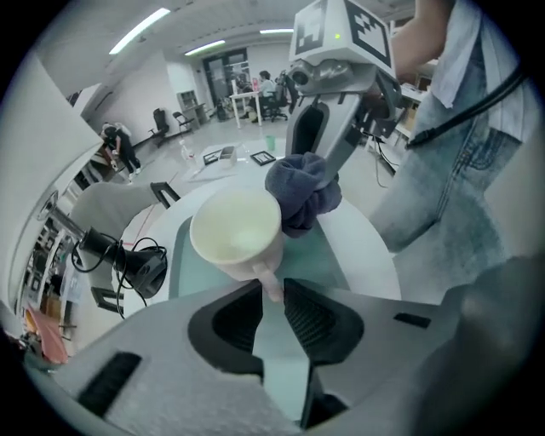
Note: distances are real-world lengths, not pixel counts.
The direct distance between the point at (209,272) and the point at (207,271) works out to 0.4 cm.
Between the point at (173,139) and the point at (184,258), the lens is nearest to the point at (184,258).
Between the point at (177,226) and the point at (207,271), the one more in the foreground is the point at (207,271).
